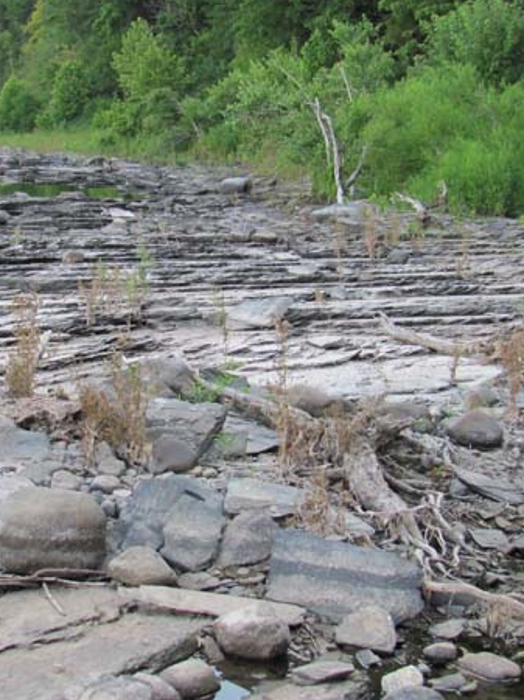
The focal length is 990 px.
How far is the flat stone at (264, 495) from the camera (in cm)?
476.4
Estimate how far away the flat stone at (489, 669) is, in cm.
362.5
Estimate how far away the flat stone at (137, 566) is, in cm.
415.2
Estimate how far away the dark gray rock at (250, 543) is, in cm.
437.1
